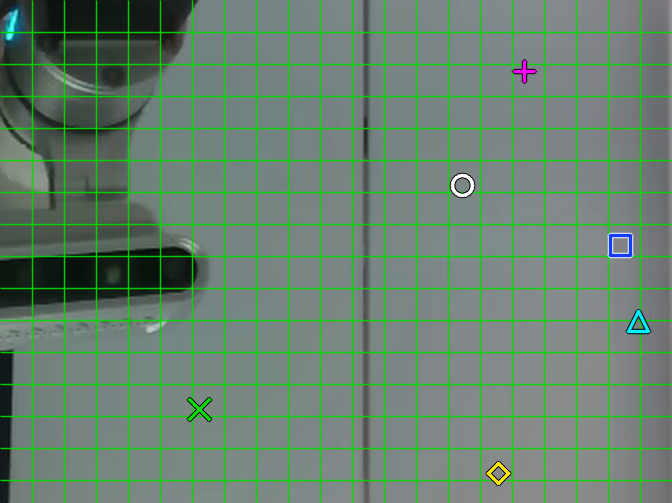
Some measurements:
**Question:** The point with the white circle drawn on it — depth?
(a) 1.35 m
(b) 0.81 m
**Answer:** (a) 1.35 m

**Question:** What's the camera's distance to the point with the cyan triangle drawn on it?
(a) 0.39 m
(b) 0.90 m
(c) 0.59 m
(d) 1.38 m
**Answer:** (d) 1.38 m

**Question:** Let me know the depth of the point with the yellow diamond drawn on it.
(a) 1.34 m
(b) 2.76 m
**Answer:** (a) 1.34 m

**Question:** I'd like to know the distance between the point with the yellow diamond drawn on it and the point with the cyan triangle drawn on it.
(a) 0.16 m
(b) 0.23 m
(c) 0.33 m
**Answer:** (b) 0.23 m

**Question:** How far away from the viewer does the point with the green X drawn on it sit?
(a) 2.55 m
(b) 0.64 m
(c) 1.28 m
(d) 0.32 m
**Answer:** (c) 1.28 m

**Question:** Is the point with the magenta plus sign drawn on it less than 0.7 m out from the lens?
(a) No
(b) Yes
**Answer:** (a) No

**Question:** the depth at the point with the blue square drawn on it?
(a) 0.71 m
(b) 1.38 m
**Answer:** (b) 1.38 m

